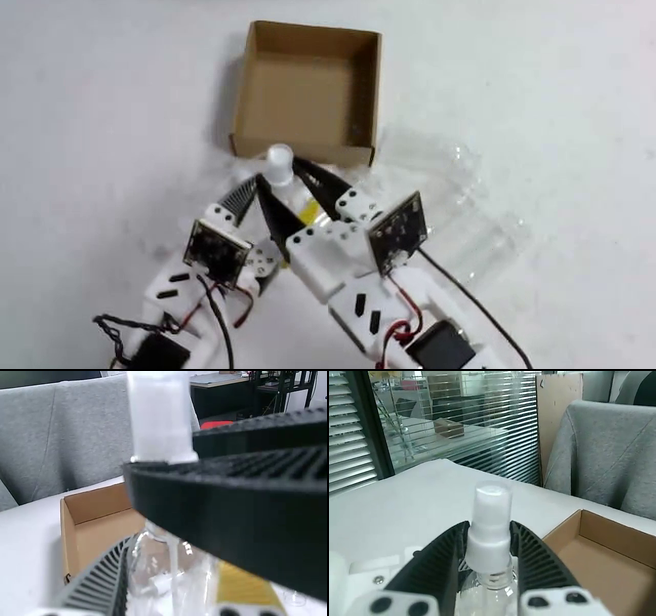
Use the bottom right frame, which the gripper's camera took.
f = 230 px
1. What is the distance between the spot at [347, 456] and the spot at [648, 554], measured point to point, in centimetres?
70.2 cm.
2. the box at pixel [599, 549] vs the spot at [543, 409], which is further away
The spot at [543, 409].
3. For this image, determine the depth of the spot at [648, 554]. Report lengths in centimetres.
33.0 cm.
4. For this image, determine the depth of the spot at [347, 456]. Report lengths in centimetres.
62.9 cm.
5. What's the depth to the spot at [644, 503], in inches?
17.4 in.
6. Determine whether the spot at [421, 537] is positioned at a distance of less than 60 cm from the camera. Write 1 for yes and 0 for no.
1
